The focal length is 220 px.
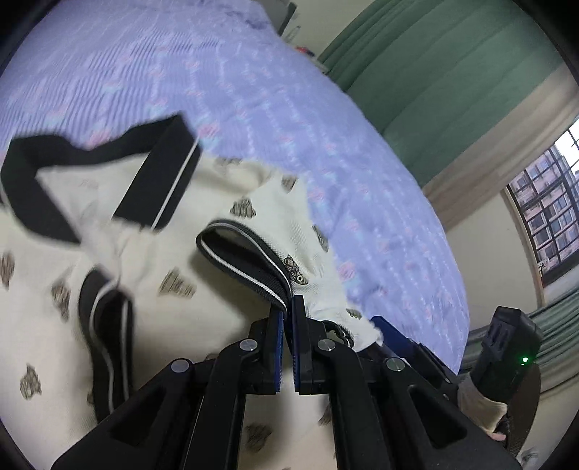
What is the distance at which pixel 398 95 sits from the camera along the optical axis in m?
1.124

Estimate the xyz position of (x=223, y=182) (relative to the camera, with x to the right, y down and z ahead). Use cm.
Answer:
(-5.0, -5.0, 16.7)

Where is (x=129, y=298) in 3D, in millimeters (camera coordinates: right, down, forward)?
(-86, 29, 98)

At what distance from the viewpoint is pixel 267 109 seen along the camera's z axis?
26.4cm

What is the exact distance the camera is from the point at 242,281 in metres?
0.118

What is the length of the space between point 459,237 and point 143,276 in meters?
1.542

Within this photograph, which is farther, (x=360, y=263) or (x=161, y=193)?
(x=360, y=263)

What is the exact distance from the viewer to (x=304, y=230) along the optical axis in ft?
0.479

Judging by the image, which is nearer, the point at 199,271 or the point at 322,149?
the point at 199,271

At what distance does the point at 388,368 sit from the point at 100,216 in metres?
0.167

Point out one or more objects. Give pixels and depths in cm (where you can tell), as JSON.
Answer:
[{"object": "small cream polo shirt", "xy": [203, 260]}, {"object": "purple bedspread", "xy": [275, 119], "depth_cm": 26.3}, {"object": "striped sleeve cuff", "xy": [250, 268], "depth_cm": 12.1}, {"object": "window", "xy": [543, 217]}, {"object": "black collar", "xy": [159, 181], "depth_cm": 12.7}]

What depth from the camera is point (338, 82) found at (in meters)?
1.436

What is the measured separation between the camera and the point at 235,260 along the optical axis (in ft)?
0.396

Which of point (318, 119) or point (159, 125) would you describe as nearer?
point (159, 125)

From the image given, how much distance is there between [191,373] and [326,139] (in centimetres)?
34.9

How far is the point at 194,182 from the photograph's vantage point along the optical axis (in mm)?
151

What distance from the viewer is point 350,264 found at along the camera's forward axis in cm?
23.1

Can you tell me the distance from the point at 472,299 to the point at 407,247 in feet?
4.223
